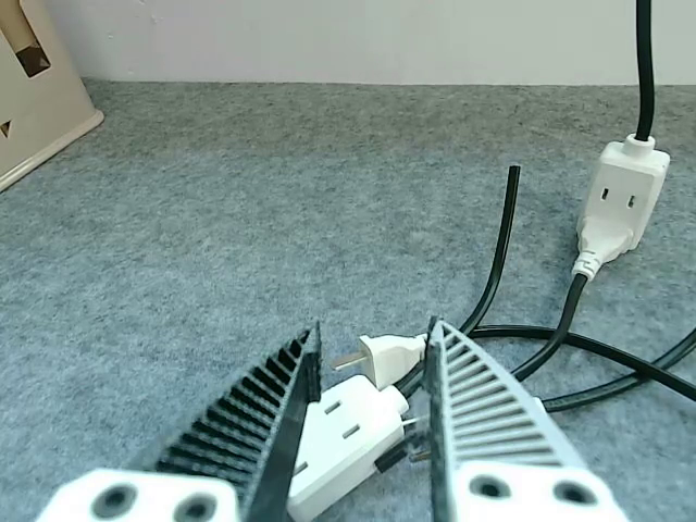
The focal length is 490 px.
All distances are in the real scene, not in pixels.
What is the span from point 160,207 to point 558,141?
0.855ft

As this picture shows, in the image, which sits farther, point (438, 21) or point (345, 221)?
point (438, 21)

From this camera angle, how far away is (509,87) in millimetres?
378

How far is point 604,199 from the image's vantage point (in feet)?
0.762

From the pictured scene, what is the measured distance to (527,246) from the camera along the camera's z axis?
0.833 feet

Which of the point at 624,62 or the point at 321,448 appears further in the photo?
the point at 624,62

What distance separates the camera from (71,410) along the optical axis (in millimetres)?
213

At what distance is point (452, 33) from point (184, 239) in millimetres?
246

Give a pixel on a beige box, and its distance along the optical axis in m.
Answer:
[33,76], 0.358 m

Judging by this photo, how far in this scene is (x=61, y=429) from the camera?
8.12 inches

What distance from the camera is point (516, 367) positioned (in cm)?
20.4

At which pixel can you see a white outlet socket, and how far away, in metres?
[622, 195], 0.226 metres

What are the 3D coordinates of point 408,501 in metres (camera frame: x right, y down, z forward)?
(0.021, 0.083, 0.171)

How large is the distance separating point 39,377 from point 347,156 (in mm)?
219

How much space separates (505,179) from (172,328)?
0.206m

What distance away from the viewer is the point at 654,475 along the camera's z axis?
168 mm

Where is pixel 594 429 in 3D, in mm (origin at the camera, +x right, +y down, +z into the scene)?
(90, 62, 181)

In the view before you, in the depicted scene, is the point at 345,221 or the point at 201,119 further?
the point at 201,119

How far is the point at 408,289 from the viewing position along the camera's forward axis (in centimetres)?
24.2

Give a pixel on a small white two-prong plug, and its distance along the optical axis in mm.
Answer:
(386,352), 194 mm
